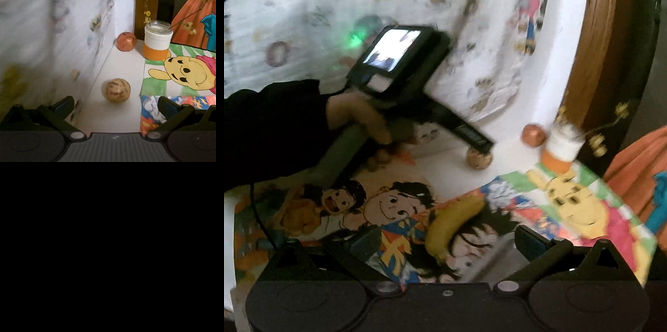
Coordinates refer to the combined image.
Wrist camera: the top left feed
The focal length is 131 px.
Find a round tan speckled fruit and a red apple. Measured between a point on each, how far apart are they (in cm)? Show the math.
Round tan speckled fruit: at (118, 90), depth ≈ 25.0 cm
Red apple: at (126, 41), depth ≈ 39.8 cm
Gap across the image ≈ 12.5 cm
Depth gap = 39.8 - 25.0 = 14.8 cm
Total distance = √(gap across the image² + depth gap²) = √(12.5² + 14.8²) = 19.4 cm
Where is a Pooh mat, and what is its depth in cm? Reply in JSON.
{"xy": [192, 73], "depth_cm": 34.1}
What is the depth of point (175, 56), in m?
0.405
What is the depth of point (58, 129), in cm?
6.5
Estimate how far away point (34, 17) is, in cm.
8.0
